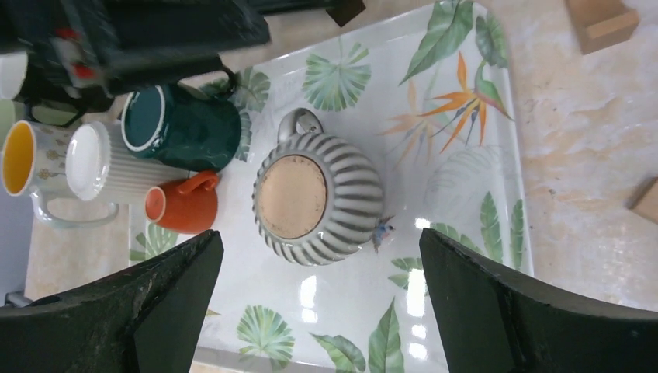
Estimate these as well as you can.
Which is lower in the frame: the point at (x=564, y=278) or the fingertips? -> The point at (x=564, y=278).
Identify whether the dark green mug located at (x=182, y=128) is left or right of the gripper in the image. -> Left.
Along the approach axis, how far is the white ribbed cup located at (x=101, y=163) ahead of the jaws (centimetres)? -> Roughly 14.9 centimetres.
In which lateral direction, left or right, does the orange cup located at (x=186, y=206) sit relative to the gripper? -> Left.
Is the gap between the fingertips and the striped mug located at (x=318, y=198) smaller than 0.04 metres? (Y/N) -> N.
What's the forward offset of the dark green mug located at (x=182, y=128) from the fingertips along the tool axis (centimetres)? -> Roughly 16.0 centimetres.
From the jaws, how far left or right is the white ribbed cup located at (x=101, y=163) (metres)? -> Left: 0.219 metres.
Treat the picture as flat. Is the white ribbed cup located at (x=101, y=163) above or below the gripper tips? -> Above.
